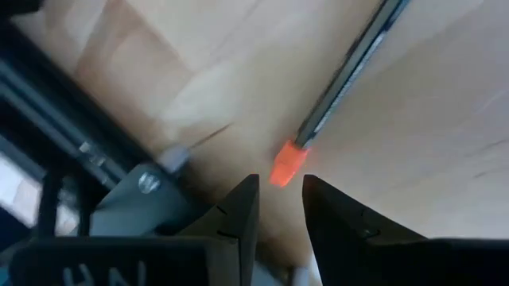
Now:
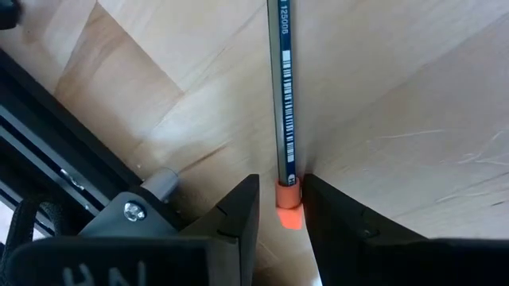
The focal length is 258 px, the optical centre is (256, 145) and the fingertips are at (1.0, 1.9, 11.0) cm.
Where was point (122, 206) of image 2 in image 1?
[136, 180]
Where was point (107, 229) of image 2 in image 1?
[122, 201]
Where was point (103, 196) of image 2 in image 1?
[120, 170]
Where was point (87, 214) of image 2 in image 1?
[104, 187]
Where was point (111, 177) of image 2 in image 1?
[128, 152]
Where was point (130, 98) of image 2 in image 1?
[143, 78]
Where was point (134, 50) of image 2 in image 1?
[149, 33]
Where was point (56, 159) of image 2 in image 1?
[78, 135]
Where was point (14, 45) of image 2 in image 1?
[37, 28]
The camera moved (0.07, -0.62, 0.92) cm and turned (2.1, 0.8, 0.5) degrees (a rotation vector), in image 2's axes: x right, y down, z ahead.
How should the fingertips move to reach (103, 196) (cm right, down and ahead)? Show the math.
Match in image 1: (120, 170)
Lens distortion: small
Corrected for the turn = (120, 170) rotated by (-2.1, -0.8, -0.5) degrees = (115, 181)
Parallax in y = 181 - 196 = -15 px
Pixels from centre = 181 - 145 = 36 px
Depth = (focal length * move down - pixels from centre * move ahead) / parallax = (258 * (-0.62) - 36 * 0.92) / (-15) = (-159.96 - 33.12) / (-15) = -193.08 / (-15) = 12.9 cm
Right of the camera = (x - centre x) * depth / focal length = (103 - 256) * 12.9 / 258 = -7.7 cm
Down from the camera = (y - centre y) * depth / focal length = (196 - 145) * 12.9 / 258 = 2.5 cm
Offset = (right, down, depth) - fingertips = (-7.7, 2.5, 12.9) - (1.0, 1.9, 11.0) = (-8.7, 0.6, 1.9) cm
Is that point where the fingertips would close? no
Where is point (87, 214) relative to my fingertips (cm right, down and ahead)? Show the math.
Match in image 1: (104, 187)
Lens distortion: small
Corrected for the turn = (104, 187) rotated by (-2.1, -0.8, -0.5) degrees = (98, 199)
Parallax in y = 199 - 214 = -15 px
Pixels from centre = 199 - 145 = 54 px
Depth = (focal length * move down - pixels from centre * move ahead) / parallax = (258 * (-0.62) - 54 * 0.92) / (-15) = (-159.96 - 49.68) / (-15) = -209.64 / (-15) = 14.0 cm
Right of the camera = (x - centre x) * depth / focal length = (87 - 256) * 14.0 / 258 = -9.2 cm
Down from the camera = (y - centre y) * depth / focal length = (214 - 145) * 14.0 / 258 = 3.7 cm
Offset = (right, down, depth) - fingertips = (-9.2, 3.7, 14.0) - (1.0, 1.9, 11.0) = (-10.2, 1.8, 3.0) cm
Is that point where the fingertips would close? no
